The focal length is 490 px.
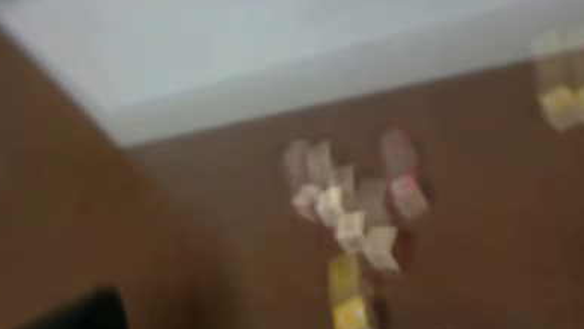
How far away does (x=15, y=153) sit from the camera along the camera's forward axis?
3.841 ft

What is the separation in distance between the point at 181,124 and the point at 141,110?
0.096 meters

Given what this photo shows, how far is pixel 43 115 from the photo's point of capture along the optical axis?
3.891 ft

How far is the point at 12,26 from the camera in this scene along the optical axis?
103.7 cm

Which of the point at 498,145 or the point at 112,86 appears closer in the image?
the point at 498,145

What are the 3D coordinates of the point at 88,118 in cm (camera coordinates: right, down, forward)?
(-46.3, -10.8, 119.6)

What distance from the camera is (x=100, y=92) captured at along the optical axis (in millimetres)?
1078

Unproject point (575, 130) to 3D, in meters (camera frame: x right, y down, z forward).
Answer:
(0.296, -0.035, 0.475)

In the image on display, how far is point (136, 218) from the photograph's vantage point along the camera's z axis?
89.4cm

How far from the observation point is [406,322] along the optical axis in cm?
43.2

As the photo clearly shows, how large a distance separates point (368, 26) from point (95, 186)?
2.409 feet

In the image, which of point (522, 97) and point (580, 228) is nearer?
point (580, 228)

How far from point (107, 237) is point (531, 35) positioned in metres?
0.751

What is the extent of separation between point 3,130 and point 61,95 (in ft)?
0.455

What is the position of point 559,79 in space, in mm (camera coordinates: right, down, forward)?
(320, -102, 546)

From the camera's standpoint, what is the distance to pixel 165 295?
0.672 meters

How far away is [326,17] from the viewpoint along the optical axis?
69.2 centimetres

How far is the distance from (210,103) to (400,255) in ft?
1.883

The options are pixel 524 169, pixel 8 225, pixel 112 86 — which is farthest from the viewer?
pixel 8 225

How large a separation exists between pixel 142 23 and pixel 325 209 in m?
0.514

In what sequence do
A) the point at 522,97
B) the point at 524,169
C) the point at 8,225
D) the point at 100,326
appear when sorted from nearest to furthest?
the point at 100,326, the point at 524,169, the point at 522,97, the point at 8,225

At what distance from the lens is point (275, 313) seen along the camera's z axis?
1.750 feet

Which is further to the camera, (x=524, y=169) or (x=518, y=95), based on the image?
(x=518, y=95)
